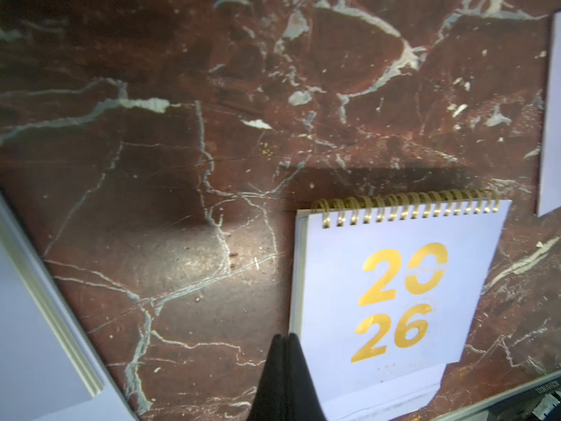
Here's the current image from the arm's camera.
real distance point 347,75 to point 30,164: 0.164 m
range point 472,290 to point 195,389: 0.216 m
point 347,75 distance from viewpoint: 0.135 m
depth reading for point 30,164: 0.108 m
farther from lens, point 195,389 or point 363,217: point 195,389
